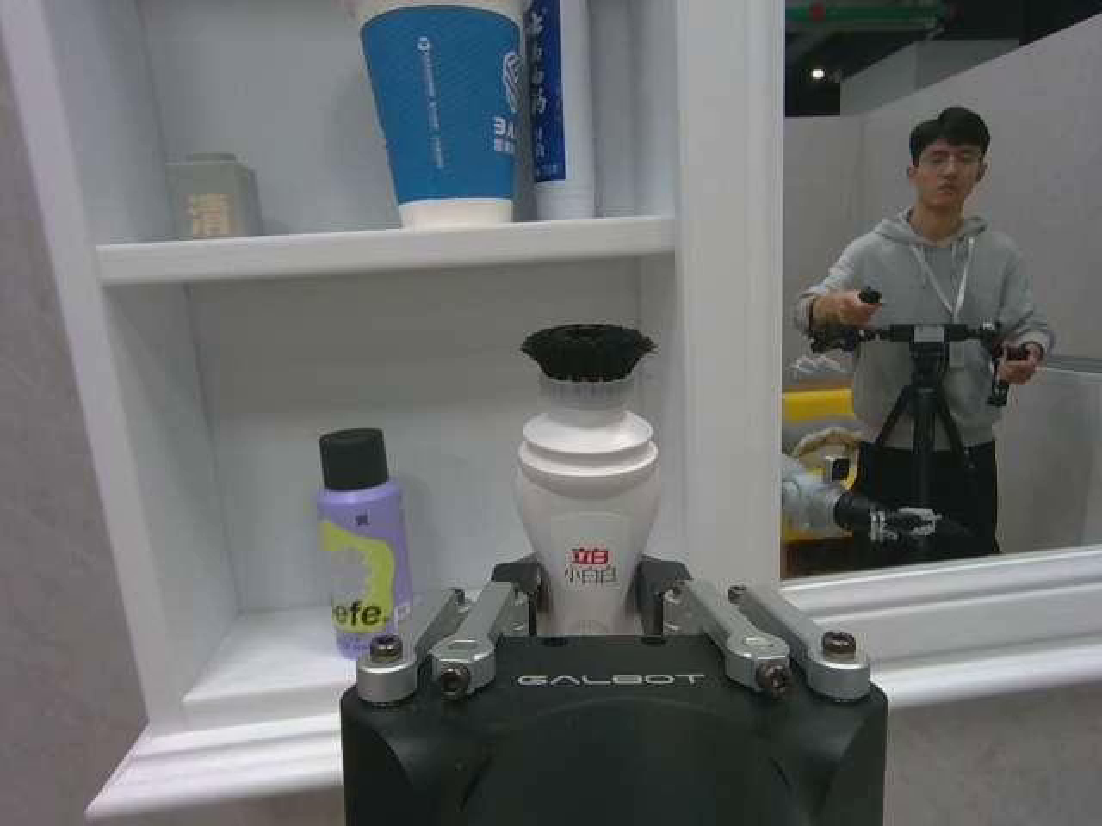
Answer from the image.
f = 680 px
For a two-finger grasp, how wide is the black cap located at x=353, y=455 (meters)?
0.027 meters
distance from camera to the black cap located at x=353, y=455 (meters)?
0.302 meters
